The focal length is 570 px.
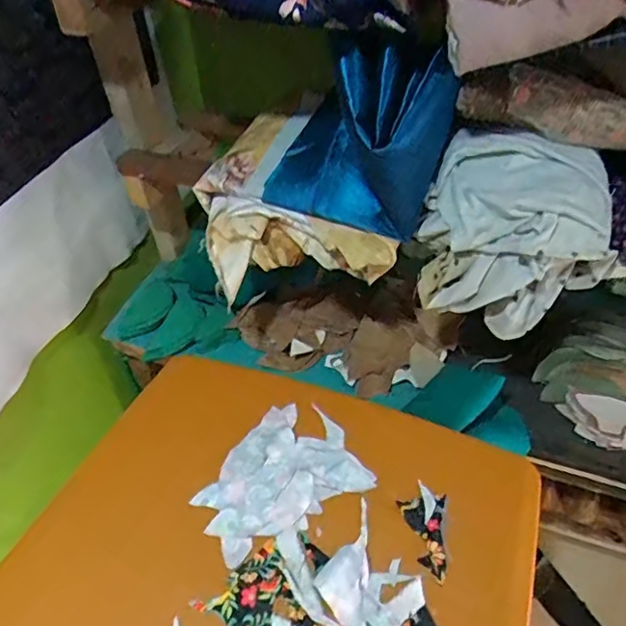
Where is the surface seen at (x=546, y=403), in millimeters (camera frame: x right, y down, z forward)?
(313, 121, 760)

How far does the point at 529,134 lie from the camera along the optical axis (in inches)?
23.15

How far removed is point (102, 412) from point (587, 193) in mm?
842

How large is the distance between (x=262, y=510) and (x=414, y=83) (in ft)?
1.504

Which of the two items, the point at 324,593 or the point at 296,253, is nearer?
the point at 324,593

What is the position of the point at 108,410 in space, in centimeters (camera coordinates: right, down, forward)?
(-36.9, 17.6, 102.2)

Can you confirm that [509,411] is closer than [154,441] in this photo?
Yes

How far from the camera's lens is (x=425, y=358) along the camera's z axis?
0.796 m

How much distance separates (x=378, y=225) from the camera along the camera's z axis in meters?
0.623

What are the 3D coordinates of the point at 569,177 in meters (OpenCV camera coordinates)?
(0.251, -0.132, 0.555)

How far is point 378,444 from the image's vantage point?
0.682 metres

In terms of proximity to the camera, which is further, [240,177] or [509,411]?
[509,411]

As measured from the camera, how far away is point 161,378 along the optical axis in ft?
2.696

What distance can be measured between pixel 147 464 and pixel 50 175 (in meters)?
0.454

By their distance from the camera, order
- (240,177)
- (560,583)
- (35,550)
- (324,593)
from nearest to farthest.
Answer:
1. (324,593)
2. (240,177)
3. (35,550)
4. (560,583)

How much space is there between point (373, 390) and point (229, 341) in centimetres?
23.8

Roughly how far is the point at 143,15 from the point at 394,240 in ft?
2.005

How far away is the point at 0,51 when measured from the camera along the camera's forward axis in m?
0.679

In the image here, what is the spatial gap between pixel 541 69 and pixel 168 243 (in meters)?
0.659

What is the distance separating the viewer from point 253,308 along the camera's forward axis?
85.5 cm

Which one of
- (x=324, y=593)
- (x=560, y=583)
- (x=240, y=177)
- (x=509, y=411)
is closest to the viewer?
(x=324, y=593)

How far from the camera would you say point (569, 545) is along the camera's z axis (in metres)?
1.149

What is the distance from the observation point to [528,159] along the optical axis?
1.867 feet
